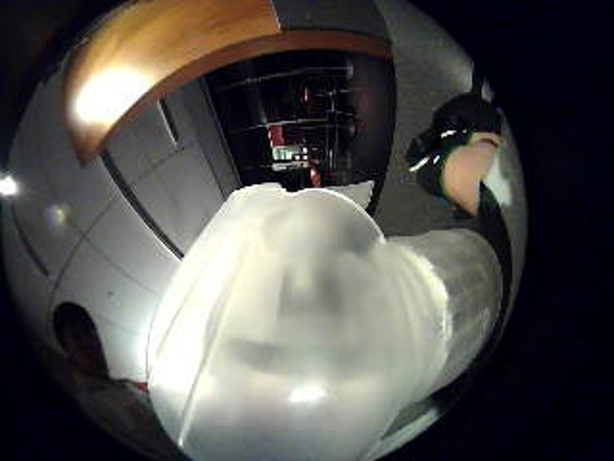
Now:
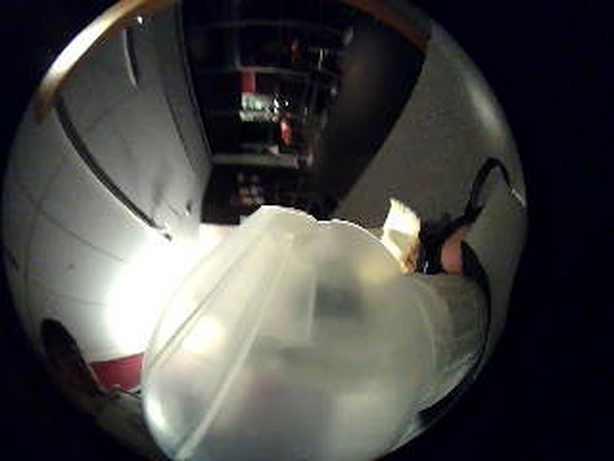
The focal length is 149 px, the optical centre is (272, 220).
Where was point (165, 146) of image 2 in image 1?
[207, 197]
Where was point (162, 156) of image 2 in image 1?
[204, 206]
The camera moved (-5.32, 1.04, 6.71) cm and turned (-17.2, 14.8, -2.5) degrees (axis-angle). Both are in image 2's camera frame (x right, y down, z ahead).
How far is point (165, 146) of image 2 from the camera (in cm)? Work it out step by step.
Same point in image 1: (207, 197)
Lens distortion: too large to triangulate
Depth by eye ≈ 203.1 cm
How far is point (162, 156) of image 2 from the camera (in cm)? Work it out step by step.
Same point in image 1: (204, 206)
Lens distortion: too large to triangulate
Depth by eye ≈ 199.1 cm
